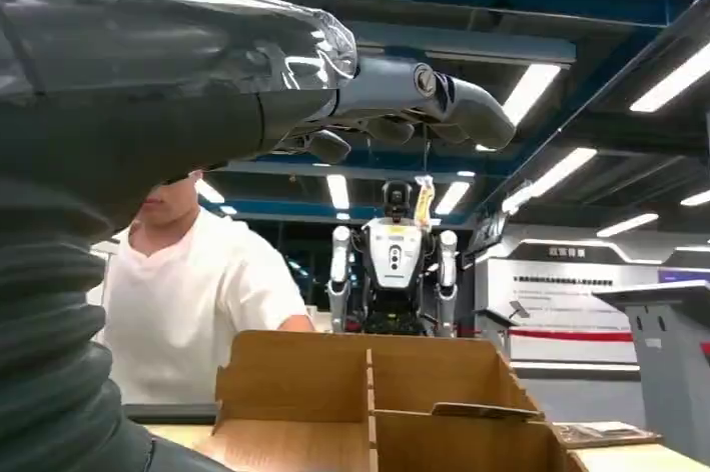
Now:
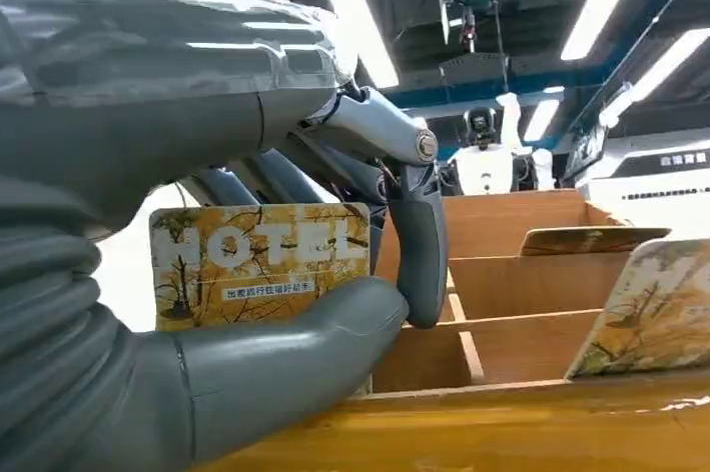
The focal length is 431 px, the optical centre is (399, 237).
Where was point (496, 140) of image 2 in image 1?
[409, 215]
